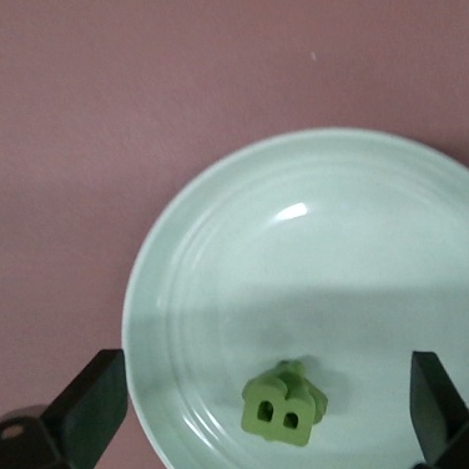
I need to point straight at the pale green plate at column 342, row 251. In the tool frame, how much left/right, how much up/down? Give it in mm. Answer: 32 mm right, then 29 mm up
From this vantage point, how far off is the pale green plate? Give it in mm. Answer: 235 mm
